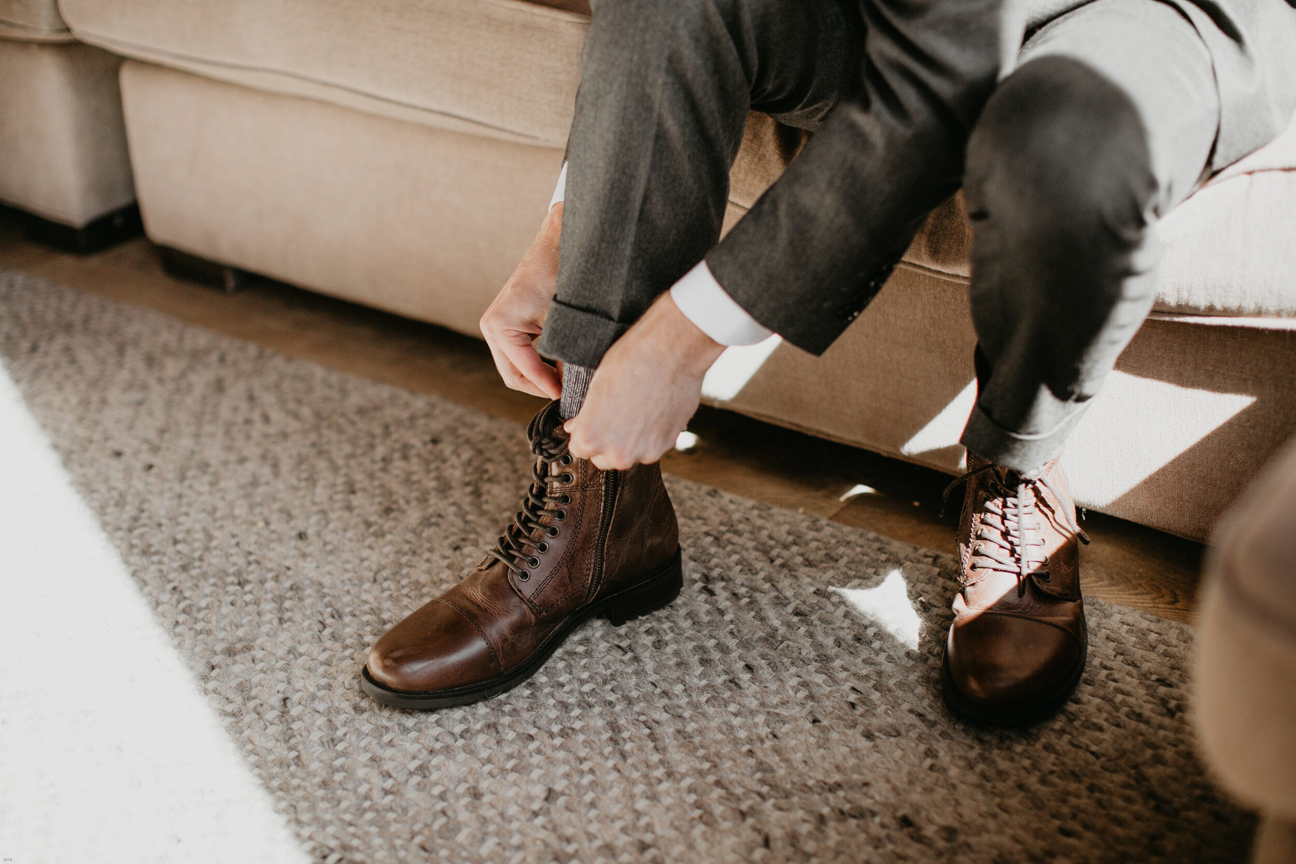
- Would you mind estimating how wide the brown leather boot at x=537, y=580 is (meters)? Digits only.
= 0.102
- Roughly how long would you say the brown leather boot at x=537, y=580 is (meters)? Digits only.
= 0.312
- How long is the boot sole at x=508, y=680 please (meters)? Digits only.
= 0.299
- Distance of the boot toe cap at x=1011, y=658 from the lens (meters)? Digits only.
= 0.822
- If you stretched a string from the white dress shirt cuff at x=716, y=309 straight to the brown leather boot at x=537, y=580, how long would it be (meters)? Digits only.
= 0.307
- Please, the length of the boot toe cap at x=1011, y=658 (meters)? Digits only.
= 0.112
